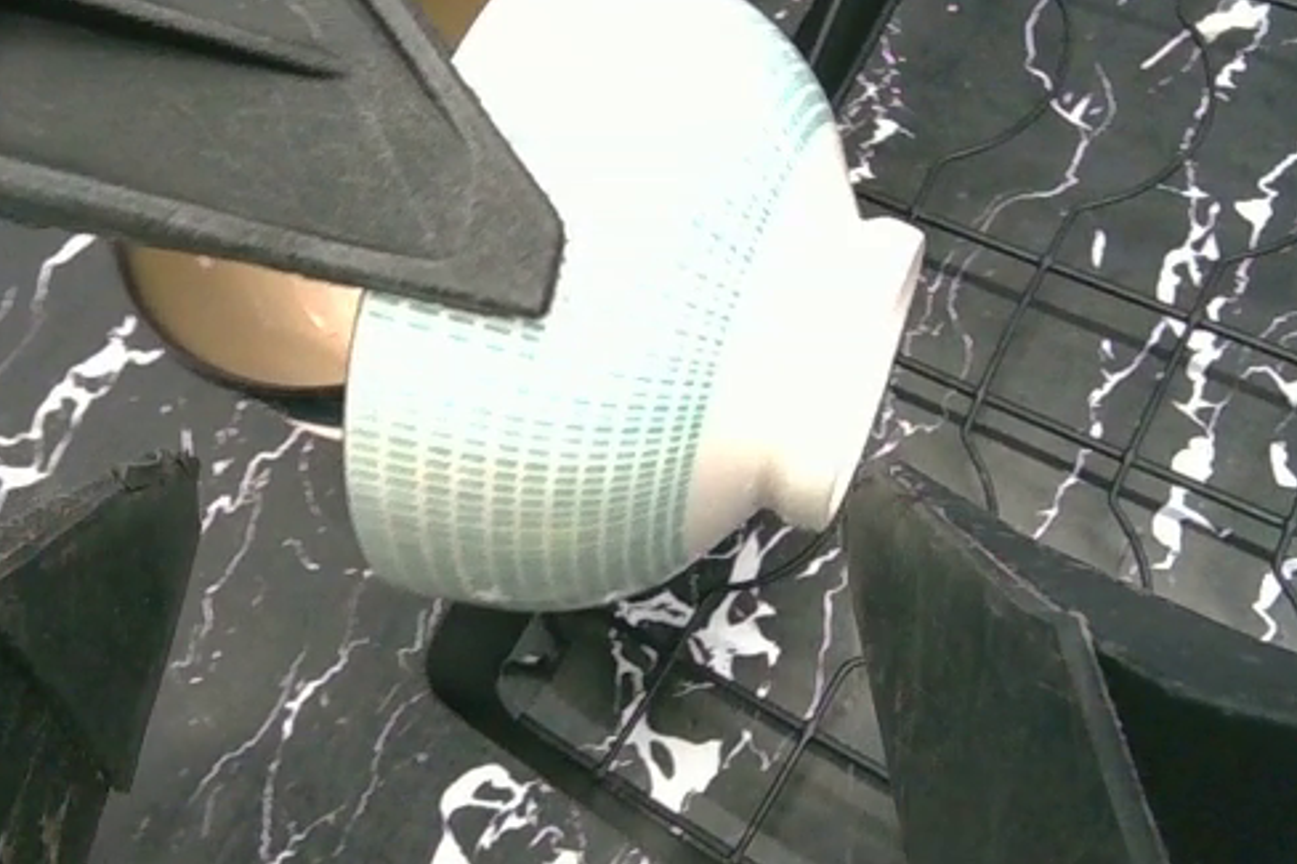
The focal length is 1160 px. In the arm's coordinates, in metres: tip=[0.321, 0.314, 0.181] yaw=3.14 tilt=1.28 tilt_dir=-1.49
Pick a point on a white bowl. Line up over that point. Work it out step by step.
White bowl: at (641, 333)
Going straight down, the gripper lands at: (512, 480)
Error right in the image ~ 0.020 m
Error up in the image ~ 0.013 m
Image right, in the arm's axes = (cos(yaw), sin(yaw)) = (cos(3.14), sin(3.14)) = (-1.000, 0.002)
Image up, in the arm's axes = (-sin(yaw), cos(yaw)) = (-0.002, -1.000)
Move = error right * image right + error up * image up = 0.020 * (-1.000, 0.002) + 0.013 * (-0.002, -1.000) = (-0.020, -0.013) m
Target = tip + move = (0.321, 0.314) + (-0.020, -0.013) = (0.301, 0.301) m
Distance to move = sqrt((-0.020)**2 + (-0.013)**2) = 0.024 m
Lined up before moving (within 0.02 m)? 0.024 >= 0.02, so no
